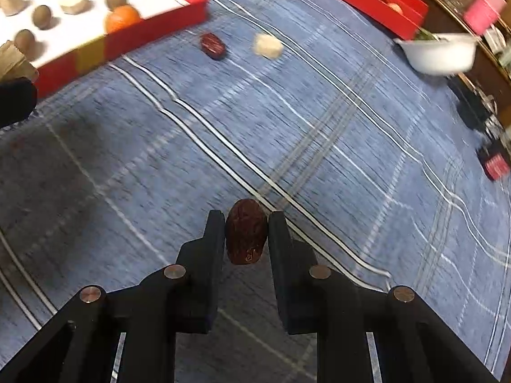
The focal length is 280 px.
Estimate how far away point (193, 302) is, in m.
0.071
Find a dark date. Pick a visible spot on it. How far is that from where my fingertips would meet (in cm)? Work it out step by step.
Where the fingertips would meet: at (246, 230), depth ≈ 12.9 cm
Dark date: at (246, 238), depth ≈ 11.7 cm
Ahead = object depth - fingertip depth = 11.7 - 12.9 = -1.2 cm
Right of the fingertips ≈ 0.0 cm
Down from the fingertips ≈ 0.0 cm
Straight-line distance = sqrt(ahead^2 + right^2 + down^2) = sqrt((-1.2)^2 + 0.0^2 + 0.0^2) = 1.2 cm
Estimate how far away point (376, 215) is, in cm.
20.2
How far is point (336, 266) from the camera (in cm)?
16.8
